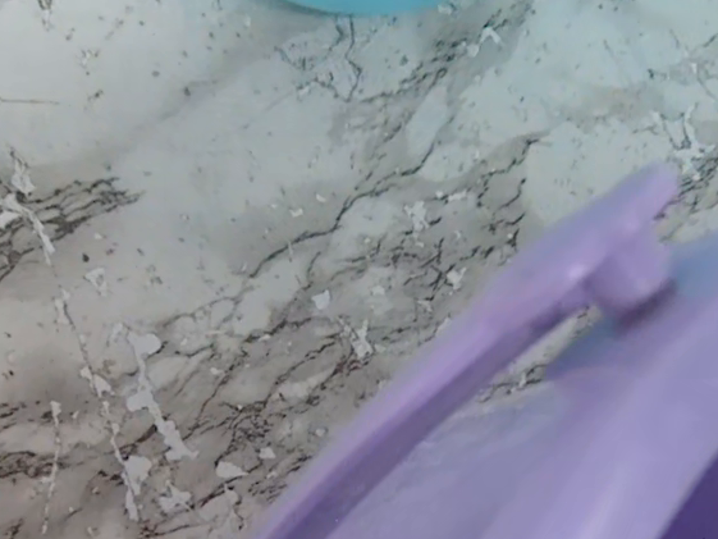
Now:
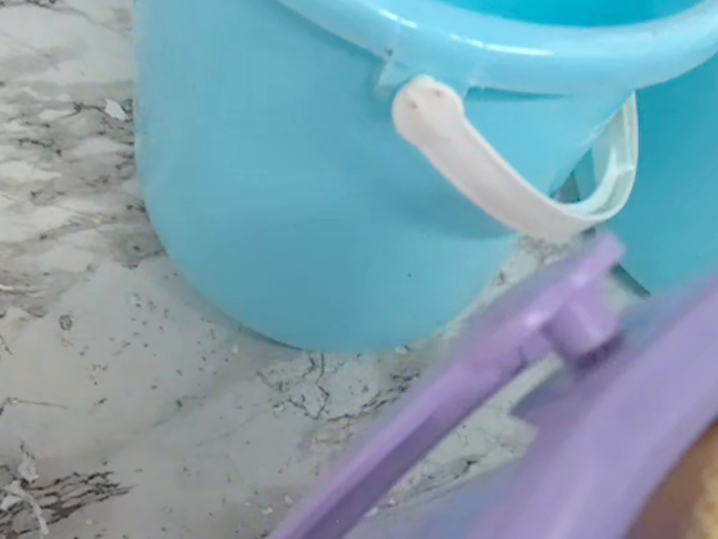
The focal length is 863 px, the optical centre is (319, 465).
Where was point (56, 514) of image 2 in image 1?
[60, 229]
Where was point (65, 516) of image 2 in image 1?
[71, 231]
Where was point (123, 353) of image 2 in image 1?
[118, 35]
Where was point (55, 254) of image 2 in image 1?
out of view
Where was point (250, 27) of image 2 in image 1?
out of view
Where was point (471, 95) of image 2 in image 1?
out of view
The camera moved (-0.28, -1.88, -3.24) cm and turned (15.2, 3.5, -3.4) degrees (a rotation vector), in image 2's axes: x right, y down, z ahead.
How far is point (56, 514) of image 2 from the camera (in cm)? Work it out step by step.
Match in image 1: (60, 229)
Lens distortion: small, but non-square pixels can throw off triangulation
Depth by eye ≈ 31.9 cm
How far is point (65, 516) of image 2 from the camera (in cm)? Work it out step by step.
Match in image 1: (71, 231)
Lens distortion: small, but non-square pixels can throw off triangulation
Depth by eye ≈ 31.9 cm
